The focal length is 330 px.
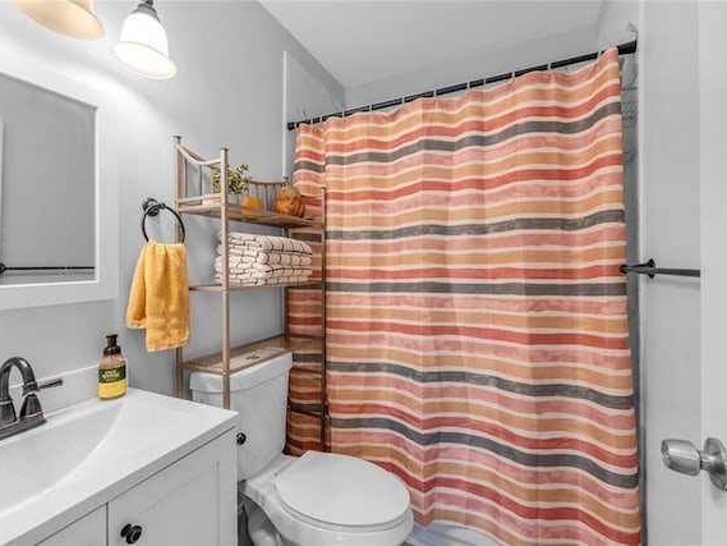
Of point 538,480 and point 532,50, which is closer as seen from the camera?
point 538,480

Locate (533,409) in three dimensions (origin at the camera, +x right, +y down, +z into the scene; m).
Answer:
(0.64, 0.52, 1.29)

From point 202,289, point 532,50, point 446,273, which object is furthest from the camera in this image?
point 532,50

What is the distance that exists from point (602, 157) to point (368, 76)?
1.58m

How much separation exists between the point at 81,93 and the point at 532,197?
1502 millimetres

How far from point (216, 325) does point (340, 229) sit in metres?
0.72

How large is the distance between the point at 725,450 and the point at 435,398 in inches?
43.2

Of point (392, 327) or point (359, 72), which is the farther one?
point (359, 72)

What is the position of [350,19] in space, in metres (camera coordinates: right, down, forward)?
(-0.07, -1.28, 1.69)

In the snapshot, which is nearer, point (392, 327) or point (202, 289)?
point (202, 289)

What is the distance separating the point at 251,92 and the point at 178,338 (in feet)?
3.84

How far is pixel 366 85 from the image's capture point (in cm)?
230

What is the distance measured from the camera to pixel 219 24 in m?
1.37

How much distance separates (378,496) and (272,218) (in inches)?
44.5

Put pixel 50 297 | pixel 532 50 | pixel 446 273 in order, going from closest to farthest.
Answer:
1. pixel 50 297
2. pixel 446 273
3. pixel 532 50

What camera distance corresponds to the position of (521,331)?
4.30 feet

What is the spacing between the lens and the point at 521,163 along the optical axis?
4.28ft

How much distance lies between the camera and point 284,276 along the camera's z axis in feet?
4.50

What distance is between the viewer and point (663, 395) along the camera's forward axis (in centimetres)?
105

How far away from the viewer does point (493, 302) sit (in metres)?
1.38

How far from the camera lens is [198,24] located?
4.21 ft

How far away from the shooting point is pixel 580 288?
1.24 metres

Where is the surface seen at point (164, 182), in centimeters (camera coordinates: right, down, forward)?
(-70, -32, 115)
